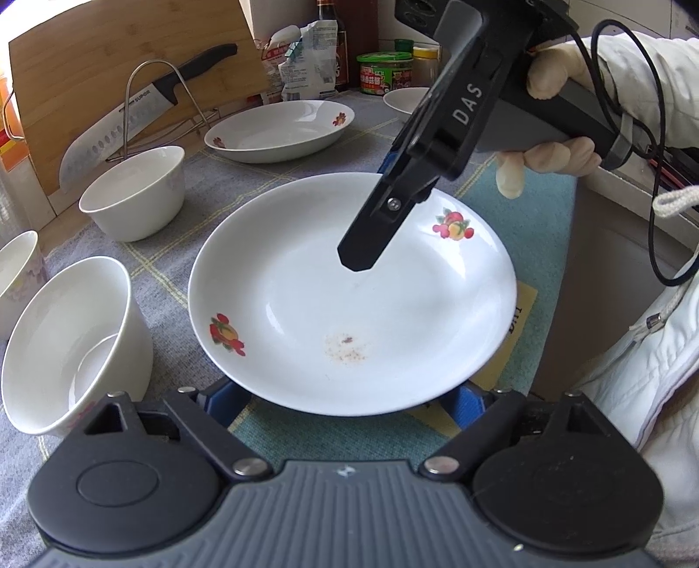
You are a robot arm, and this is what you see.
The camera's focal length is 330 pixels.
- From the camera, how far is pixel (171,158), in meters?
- 0.261 m
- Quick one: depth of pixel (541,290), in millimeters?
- 192 mm
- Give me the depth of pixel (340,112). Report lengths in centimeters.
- 36.6 cm
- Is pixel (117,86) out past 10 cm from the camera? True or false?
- true
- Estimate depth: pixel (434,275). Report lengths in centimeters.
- 18.9 cm
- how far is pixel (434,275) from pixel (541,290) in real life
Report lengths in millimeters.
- 81 mm
